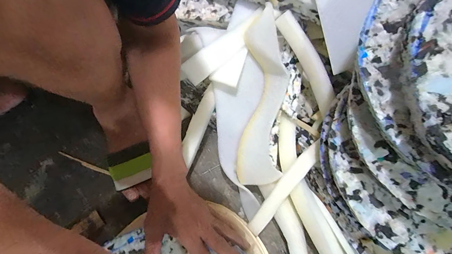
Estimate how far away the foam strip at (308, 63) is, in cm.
40.6
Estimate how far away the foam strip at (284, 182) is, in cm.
42.3
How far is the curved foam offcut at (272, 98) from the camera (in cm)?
41.7
